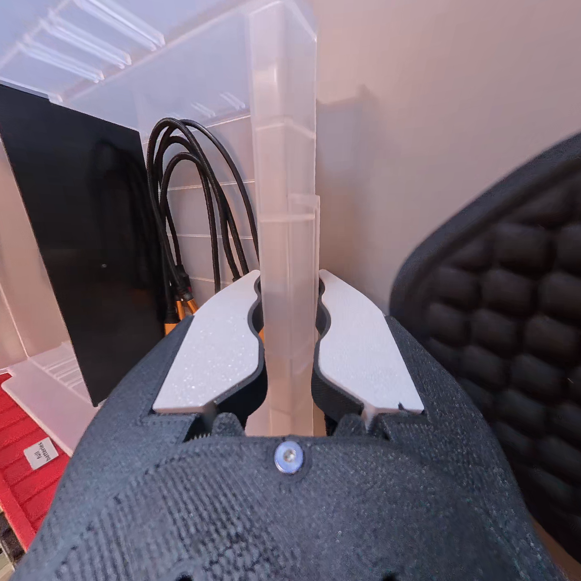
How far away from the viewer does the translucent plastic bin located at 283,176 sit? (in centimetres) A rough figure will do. 9
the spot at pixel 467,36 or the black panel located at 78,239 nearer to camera spot at pixel 467,36
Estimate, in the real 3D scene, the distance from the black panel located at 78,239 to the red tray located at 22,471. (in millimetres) 454
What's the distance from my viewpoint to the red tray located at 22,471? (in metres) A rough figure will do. 0.37
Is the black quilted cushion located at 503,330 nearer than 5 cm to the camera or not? no
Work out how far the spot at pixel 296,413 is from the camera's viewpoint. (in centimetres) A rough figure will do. 12
